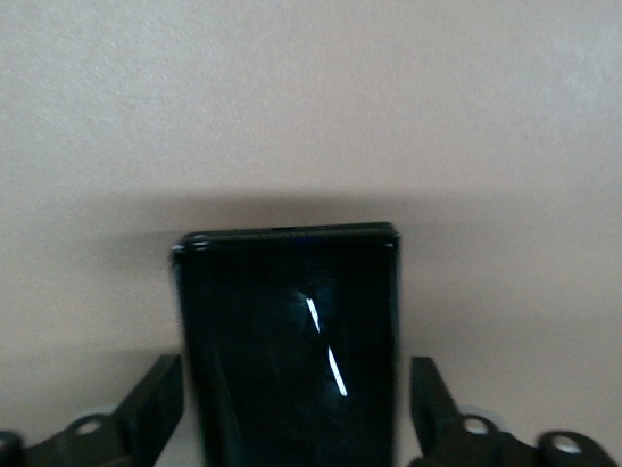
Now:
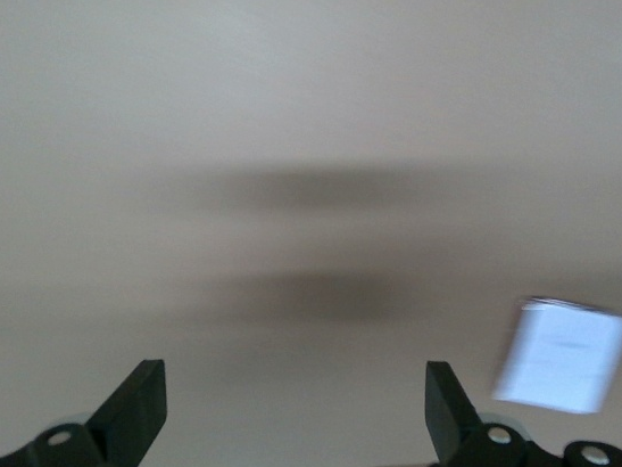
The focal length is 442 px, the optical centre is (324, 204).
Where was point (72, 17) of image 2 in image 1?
out of view
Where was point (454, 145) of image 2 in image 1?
[96, 16]
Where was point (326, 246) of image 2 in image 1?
out of view
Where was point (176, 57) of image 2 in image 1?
out of view
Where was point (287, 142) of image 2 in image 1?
out of view
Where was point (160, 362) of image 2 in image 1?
on the gripper
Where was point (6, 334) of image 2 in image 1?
out of view
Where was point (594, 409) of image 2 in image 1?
out of view
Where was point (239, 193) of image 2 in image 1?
out of view
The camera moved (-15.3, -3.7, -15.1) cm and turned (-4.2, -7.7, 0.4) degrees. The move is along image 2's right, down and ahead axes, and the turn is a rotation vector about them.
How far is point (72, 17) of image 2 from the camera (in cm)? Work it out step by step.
In image 1: out of view, so can't triangulate
Depth by eye ≈ 27.7 cm
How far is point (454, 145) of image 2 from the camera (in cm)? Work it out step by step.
In image 1: (96, 16)
Lens distortion: small
Without the rotation = (96, 16) rotated by (4.2, 7.7, -0.4) degrees = (159, -10)
Shift in x = 159 − 454 = -295 px
Pixels from centre = 159 − 324 = -165 px
Depth = (focal length × move right − pixels from centre × move ahead) ÷ shift = (442 × (-15.3) − (-165) × (-15.1)) ÷ (-295) = (-6762.6 − 2491.5) ÷ (-295) = -9254.1 ÷ (-295) = 31.4 cm
